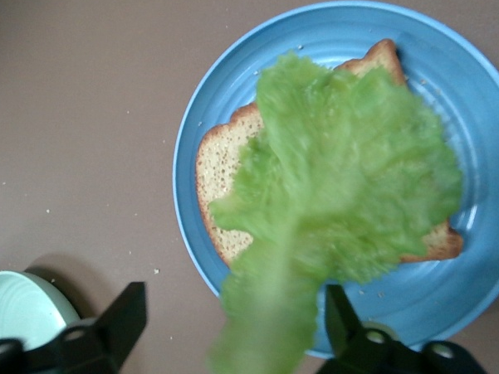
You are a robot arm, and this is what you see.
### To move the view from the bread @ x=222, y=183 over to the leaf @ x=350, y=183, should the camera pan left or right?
right

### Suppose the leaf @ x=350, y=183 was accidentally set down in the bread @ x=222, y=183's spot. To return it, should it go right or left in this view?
right

